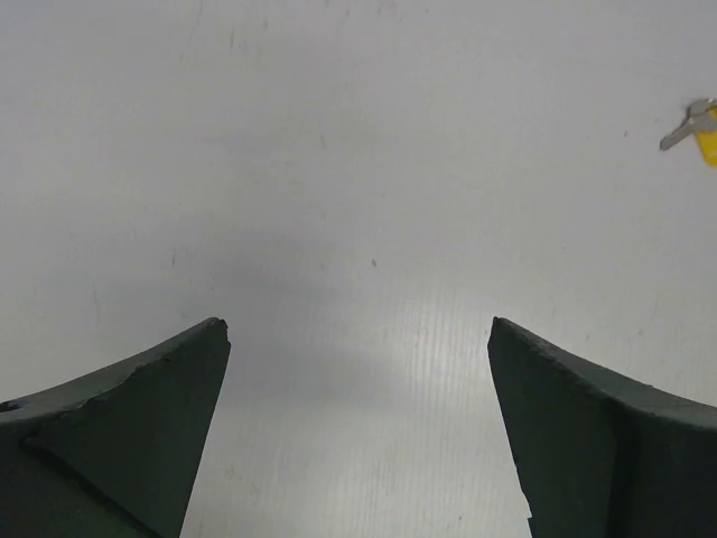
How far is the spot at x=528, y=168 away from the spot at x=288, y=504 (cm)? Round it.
28 cm

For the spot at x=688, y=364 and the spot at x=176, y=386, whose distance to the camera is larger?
the spot at x=688, y=364

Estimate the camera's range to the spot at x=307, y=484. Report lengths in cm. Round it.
28 cm

